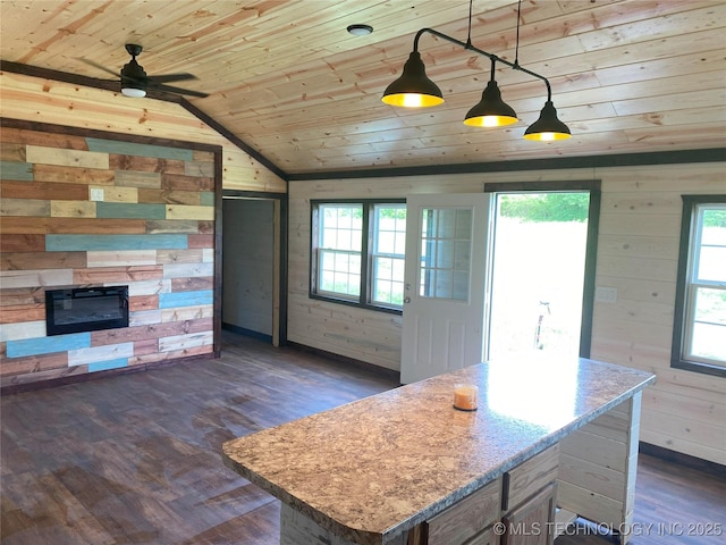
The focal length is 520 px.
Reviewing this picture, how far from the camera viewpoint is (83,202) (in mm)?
5184

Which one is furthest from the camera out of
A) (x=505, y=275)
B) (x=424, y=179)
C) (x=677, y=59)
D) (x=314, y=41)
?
(x=505, y=275)

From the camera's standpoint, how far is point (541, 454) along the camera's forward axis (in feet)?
6.80

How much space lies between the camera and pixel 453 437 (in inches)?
74.7

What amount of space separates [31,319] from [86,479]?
2.28m

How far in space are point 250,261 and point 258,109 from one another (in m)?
2.85

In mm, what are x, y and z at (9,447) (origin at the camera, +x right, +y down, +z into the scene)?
(-2597, 1288, 3795)

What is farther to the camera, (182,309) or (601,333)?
(182,309)

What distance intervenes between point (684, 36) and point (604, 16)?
448 mm

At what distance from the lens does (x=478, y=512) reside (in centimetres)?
172

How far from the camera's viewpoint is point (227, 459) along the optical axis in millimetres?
1695

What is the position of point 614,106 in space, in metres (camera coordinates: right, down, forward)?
(1.72, -1.14, 3.53)

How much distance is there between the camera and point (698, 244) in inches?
149

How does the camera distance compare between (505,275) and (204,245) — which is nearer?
(204,245)

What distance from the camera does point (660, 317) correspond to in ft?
12.9

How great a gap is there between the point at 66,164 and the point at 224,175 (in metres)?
1.73

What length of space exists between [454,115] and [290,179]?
10.3ft

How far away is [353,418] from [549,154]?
10.7 feet

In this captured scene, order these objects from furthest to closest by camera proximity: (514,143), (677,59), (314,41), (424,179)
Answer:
(424,179)
(514,143)
(314,41)
(677,59)

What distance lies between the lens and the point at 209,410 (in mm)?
4648

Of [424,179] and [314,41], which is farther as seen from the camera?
[424,179]

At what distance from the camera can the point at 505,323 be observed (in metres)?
8.27

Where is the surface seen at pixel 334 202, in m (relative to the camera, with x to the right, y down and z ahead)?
(-0.36, -0.86, 6.39)
